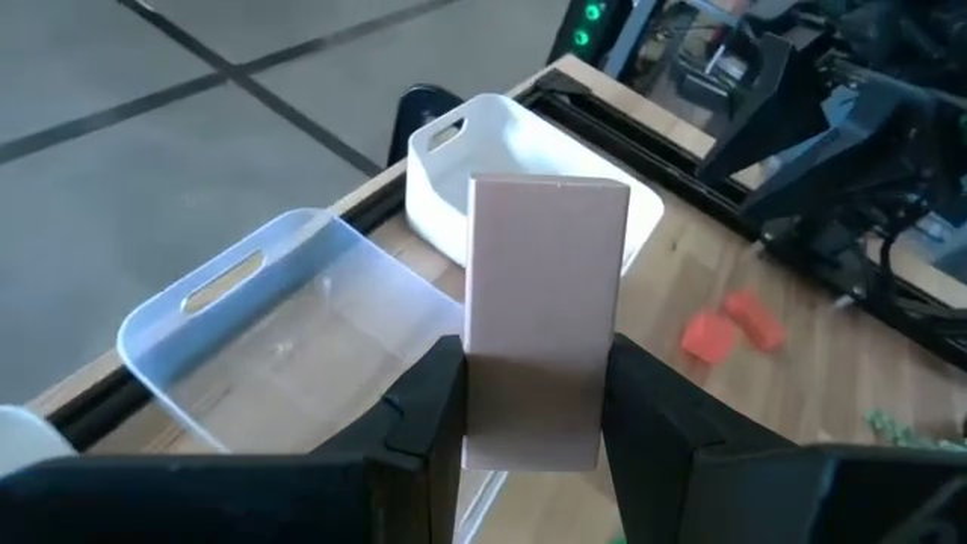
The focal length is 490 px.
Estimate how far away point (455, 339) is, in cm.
10.3
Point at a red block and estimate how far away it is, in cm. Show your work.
Location: (757, 322)
Endpoints: (732, 294), (777, 347)
Apparent size = sqrt((777 - 732)^2 + (347 - 294)^2) = 70 px
Real size ≈ 6.4 cm
Depth = focal length * real size / apparent size = 490 * 6.4 / 70 = 44.8 cm
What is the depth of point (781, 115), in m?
0.261
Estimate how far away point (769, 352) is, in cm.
46.6
